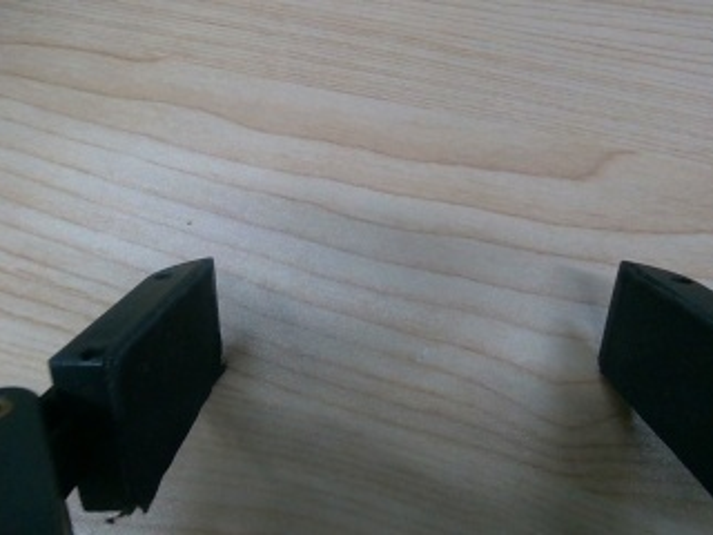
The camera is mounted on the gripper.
How far away from the viewer does pixel (678, 88) sit? Answer: 13.6 centimeters
depth from camera for pixel (707, 360) Answer: 6.6 centimeters
How far is pixel (518, 386) from me, looking through this camera? Answer: 9.8 centimeters
distance from camera to pixel (446, 315)? Answer: 10.6 centimeters
Tell me the distance from the camera to pixel (475, 248). Answer: 11.3 centimeters
